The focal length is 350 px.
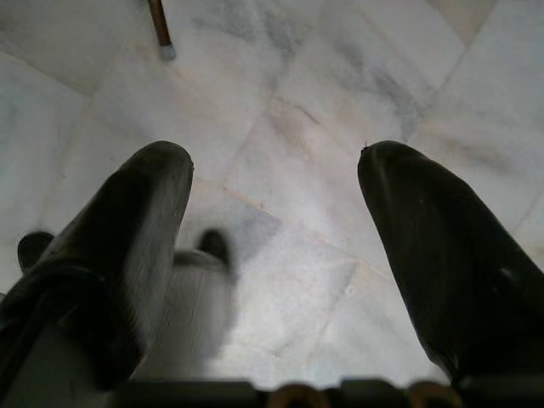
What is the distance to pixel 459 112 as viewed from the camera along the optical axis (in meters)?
0.696

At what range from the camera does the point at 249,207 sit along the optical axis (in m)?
0.648

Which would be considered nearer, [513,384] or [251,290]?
[513,384]

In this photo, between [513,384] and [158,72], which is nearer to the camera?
[513,384]

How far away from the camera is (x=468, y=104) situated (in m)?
0.698

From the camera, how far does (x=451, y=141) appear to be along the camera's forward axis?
2.286 ft

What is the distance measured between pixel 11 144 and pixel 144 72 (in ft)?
0.851

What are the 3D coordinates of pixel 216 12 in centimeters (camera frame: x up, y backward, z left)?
(34.1, -62.0, 10.3)

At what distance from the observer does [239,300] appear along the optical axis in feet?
2.139

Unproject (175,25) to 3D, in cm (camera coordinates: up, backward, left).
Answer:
(31.3, -61.1, 17.5)

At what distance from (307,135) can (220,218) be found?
0.746 ft

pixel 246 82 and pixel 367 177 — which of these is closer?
pixel 367 177

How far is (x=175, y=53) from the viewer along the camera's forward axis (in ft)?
1.999

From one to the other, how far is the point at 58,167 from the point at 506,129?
2.872 feet

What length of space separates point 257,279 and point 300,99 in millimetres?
351

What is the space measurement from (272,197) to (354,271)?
8.64 inches

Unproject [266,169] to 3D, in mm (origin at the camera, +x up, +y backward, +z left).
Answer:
(58, -650, 12)

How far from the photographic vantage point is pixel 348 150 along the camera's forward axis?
67.0cm

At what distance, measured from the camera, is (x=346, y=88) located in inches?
26.08

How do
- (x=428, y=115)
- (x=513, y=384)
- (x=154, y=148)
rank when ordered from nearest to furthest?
(x=513, y=384) → (x=154, y=148) → (x=428, y=115)

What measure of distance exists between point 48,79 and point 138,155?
0.644 metres

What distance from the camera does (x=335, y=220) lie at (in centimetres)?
66.9

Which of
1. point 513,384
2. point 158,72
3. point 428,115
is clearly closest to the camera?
point 513,384
